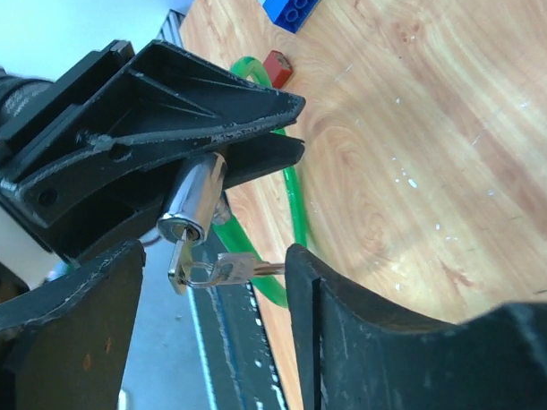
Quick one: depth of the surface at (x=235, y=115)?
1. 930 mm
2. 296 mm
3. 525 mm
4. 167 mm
4. 167 mm
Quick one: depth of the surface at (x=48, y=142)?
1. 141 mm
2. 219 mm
1. 141 mm
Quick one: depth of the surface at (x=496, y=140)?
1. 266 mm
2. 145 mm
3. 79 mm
1. 266 mm
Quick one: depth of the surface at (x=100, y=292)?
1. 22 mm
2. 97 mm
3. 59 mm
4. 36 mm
2. 97 mm
